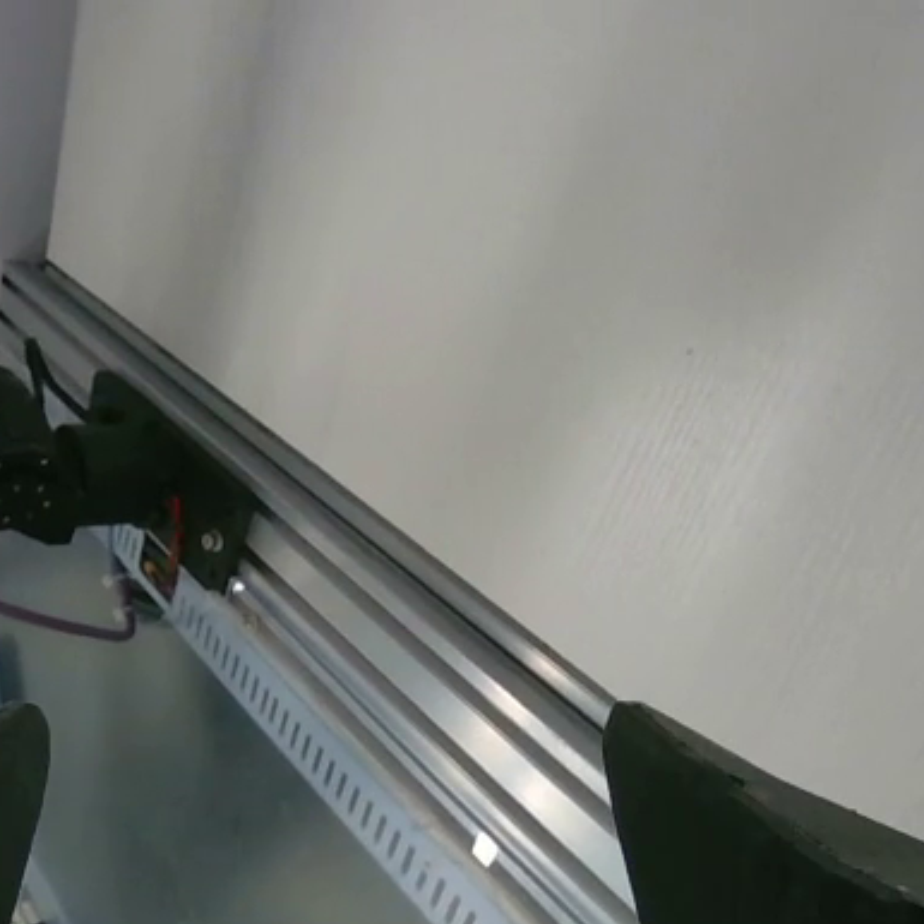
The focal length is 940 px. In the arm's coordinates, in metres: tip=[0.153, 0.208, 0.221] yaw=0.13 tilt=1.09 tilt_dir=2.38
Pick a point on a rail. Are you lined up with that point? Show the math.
Rail: pixel (373, 577)
Where the gripper would land if lowered vertically: (862, 606)
Offset right in the image ≈ -0.227 m
Offset up in the image ≈ -0.010 m, after correcting for the viewing angle (in raw pixels, the point is above the landing spot)
Image right, in the arm's axes = (cos(yaw), sin(yaw)) = (cos(0.13), sin(0.13)) = (0.992, 0.130)
Image up, in the arm's axes = (-sin(yaw), cos(yaw)) = (-0.130, 0.992)
Move = offset right · image right + offset up · image up = -0.227 · (0.992, 0.130) + (-0.010) · (-0.130, 0.992) = (-0.224, -0.039) m
Goal = tip + move = (0.153, 0.208) + (-0.224, -0.039) = (-0.071, 0.169) m
Distance to move = √((-0.224)² + (-0.039)²) = 0.227 m
Lined up (within 0.02 m)? 0.227 ≥ 0.02, so no
